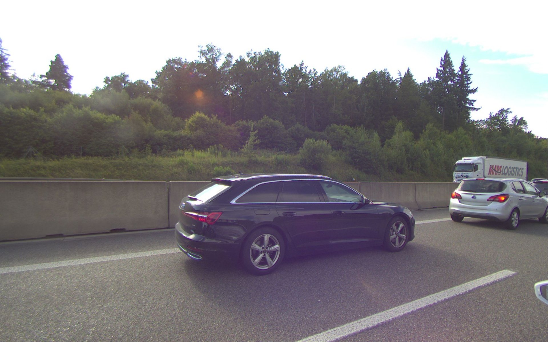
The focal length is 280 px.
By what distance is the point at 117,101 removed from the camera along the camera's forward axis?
5305 cm

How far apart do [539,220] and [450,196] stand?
10.2 ft

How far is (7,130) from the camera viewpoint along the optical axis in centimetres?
2727

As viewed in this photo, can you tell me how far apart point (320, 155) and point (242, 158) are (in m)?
10.3

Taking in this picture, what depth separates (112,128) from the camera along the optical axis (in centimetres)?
3295

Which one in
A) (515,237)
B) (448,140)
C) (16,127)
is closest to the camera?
(515,237)

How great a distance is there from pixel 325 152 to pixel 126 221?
3307 centimetres

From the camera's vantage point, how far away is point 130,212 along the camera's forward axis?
690 cm

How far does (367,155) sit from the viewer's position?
41.6 metres

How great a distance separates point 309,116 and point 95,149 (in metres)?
56.6

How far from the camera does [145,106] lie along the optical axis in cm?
5413

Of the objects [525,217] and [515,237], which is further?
[525,217]

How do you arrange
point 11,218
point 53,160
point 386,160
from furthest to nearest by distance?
point 386,160, point 53,160, point 11,218

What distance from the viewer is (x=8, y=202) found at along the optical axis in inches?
228

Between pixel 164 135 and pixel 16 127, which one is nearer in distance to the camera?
pixel 16 127

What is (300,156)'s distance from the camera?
3798cm

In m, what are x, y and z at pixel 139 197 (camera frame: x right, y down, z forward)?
(-3.42, 0.60, 7.03)

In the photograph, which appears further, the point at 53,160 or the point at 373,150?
the point at 373,150

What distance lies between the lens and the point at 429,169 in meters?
50.9

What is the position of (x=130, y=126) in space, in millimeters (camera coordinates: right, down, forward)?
(-18856, -5806, 36409)

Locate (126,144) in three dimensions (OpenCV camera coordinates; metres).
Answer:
(-17.97, -3.31, 33.64)

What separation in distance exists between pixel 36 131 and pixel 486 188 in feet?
119

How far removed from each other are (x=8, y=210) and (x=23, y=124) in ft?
96.1
